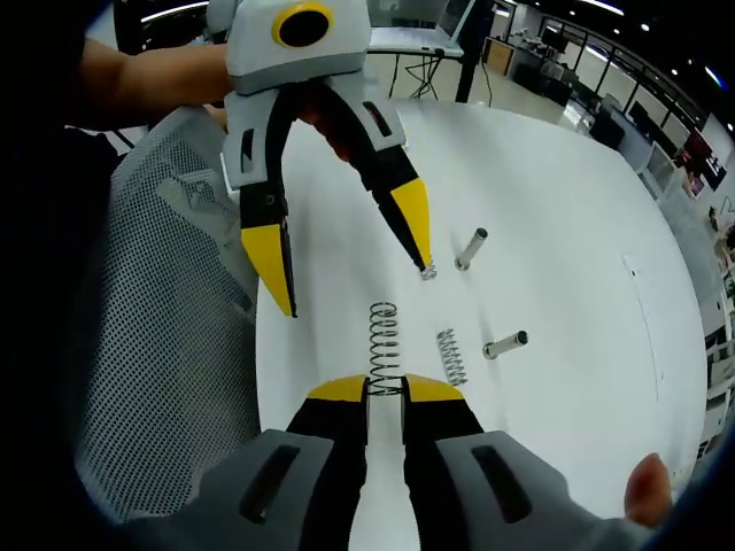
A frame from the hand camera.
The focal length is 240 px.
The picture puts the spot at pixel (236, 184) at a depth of 10cm.
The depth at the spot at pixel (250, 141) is 10cm.
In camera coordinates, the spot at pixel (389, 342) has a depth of 20cm.
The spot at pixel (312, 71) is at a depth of 10cm.
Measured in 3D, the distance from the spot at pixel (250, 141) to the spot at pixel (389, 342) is 18cm.
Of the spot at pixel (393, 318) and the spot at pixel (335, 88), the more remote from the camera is the spot at pixel (393, 318).
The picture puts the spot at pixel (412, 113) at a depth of 41cm.
